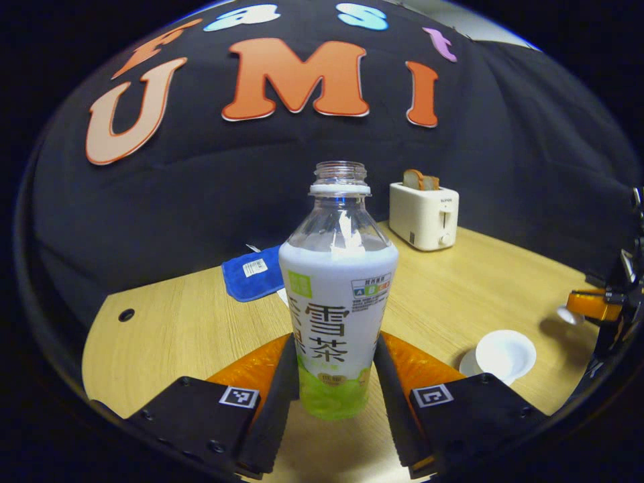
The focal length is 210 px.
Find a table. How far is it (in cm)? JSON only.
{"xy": [172, 335], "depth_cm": 28.1}
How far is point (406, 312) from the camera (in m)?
0.323
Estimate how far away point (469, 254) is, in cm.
48.5
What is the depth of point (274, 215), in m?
0.518
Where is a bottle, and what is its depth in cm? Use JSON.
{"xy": [338, 295], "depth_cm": 8.6}
